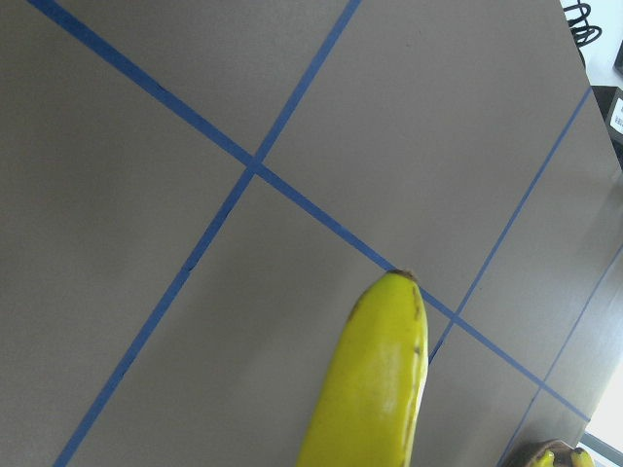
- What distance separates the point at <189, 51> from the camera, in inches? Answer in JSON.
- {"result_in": 12.8}
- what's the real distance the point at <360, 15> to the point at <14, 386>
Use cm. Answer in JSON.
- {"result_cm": 40.5}
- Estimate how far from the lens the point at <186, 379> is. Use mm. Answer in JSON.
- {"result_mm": 404}
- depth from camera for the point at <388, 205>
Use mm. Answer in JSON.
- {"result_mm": 490}
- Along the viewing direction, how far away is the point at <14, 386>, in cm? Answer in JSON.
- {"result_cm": 32.2}
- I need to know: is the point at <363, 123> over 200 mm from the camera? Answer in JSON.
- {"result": true}
